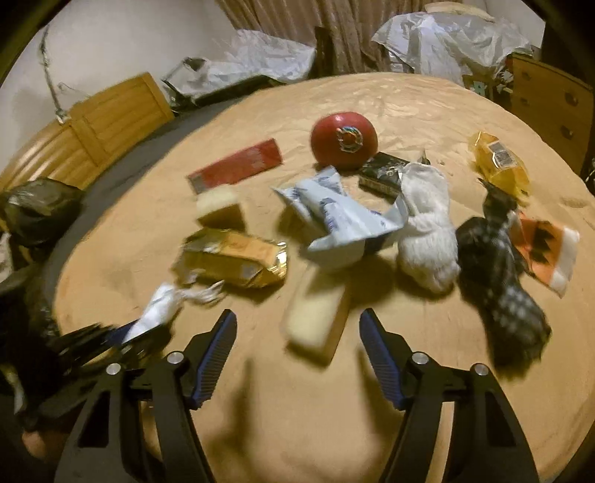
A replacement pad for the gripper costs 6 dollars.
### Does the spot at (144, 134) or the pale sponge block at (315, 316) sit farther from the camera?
spot at (144, 134)

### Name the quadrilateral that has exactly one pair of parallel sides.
A trapezoid (trapezium in British English)

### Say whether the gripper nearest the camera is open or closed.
The gripper is open, with a wide gap between its two fingers.

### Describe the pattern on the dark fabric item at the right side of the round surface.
It has a black and white checked pattern.

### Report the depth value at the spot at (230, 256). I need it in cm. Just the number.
15.8

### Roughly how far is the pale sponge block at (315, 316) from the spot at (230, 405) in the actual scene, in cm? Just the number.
8.4

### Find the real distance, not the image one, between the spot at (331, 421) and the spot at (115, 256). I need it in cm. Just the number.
36.1

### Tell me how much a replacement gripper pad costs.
A replacement gripper pad costs 6 dollars.

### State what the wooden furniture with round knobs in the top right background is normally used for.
It is normally used for storing things such as clothes in its drawers.

